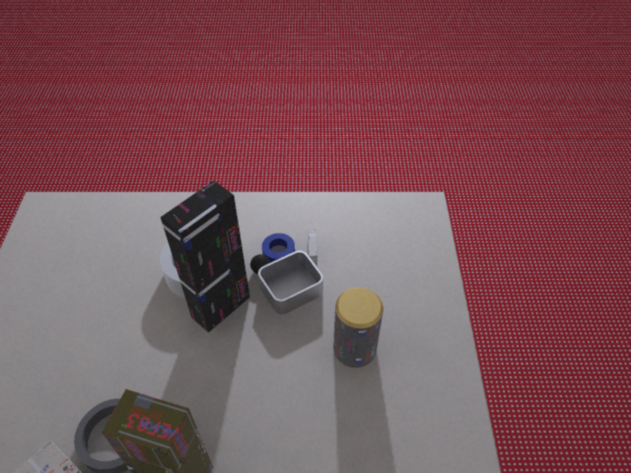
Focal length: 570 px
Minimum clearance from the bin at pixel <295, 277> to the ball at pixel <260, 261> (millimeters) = 5
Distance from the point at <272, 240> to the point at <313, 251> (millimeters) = 77
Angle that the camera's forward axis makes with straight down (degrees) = 40
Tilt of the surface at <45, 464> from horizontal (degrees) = 0
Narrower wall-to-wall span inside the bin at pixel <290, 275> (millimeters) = 70
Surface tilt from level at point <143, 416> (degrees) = 0
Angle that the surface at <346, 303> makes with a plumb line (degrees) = 90
